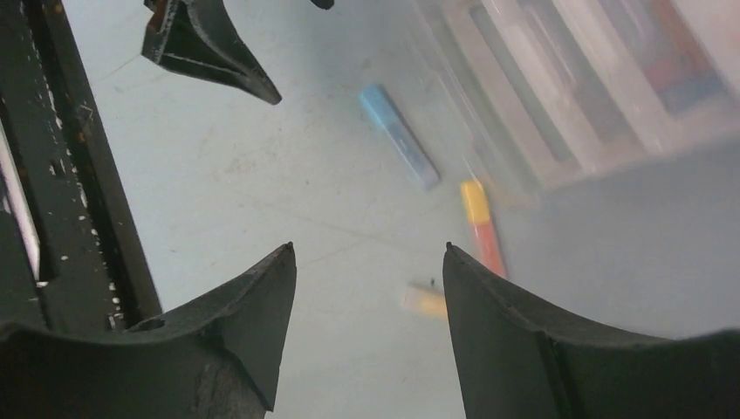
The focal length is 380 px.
<question>does the orange marker at pixel (471, 188) fall within 0.17 metres of gripper tips
A) Yes B) No</question>
<answer>B) No</answer>
<question>What's the spacing between the jaw tips and the blue marker at pixel (379, 105)?
A) 0.535 metres B) 0.258 metres</question>
<answer>B) 0.258 metres</answer>
